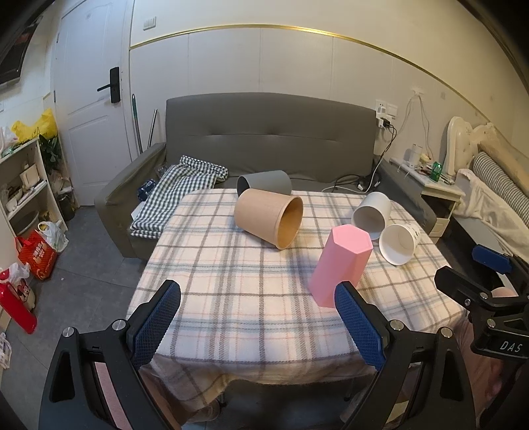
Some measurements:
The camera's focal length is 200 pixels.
In the frame, the brown paper cup located at <268, 215> relative to the white cup located at <399, 239> is on the left.
from the camera's view, the grey cup located at <274, 181> is, relative to the checked cloth located at <190, 175>, on the right.
the depth move for the brown paper cup located at <268, 215> to reach the checked cloth located at <190, 175>, relative to the camera, is farther
